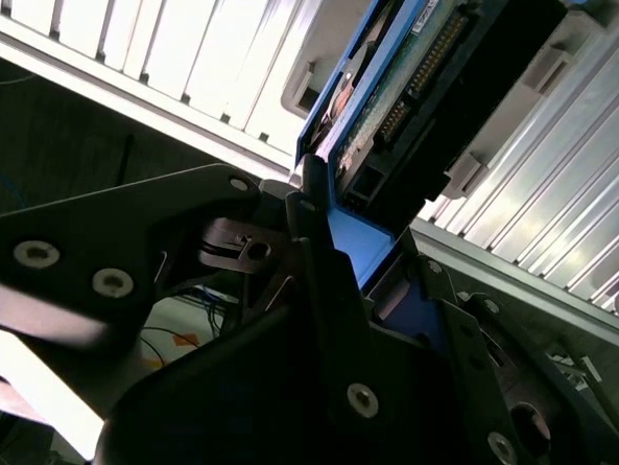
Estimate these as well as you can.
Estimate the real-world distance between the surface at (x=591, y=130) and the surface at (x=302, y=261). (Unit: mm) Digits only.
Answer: 417
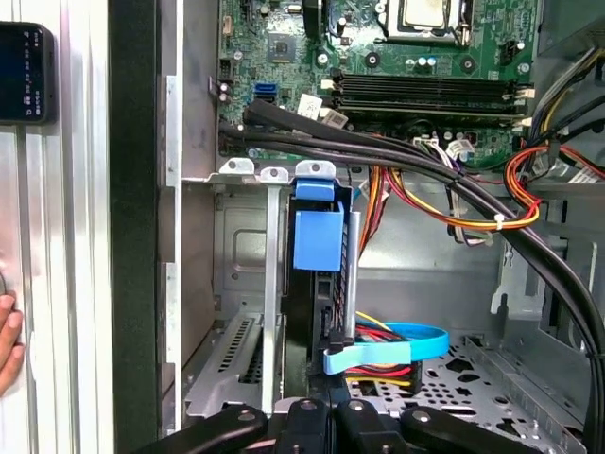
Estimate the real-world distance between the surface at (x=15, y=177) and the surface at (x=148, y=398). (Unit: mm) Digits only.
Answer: 275
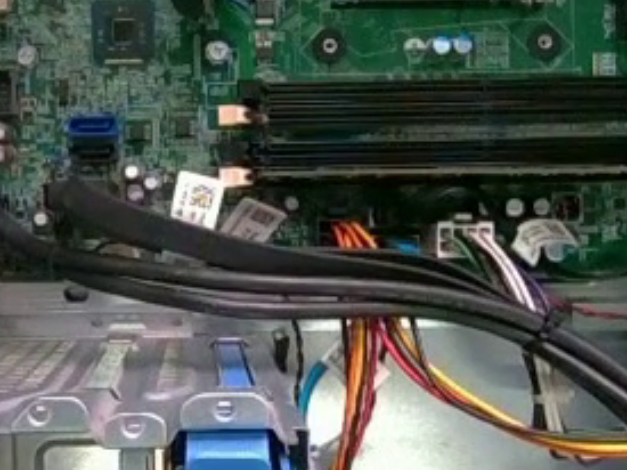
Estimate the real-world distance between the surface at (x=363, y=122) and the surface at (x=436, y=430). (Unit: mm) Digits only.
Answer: 118
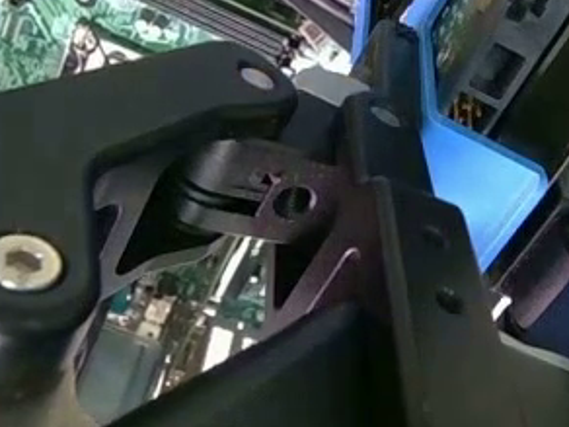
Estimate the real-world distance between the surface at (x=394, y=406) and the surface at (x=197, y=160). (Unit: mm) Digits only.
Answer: 47
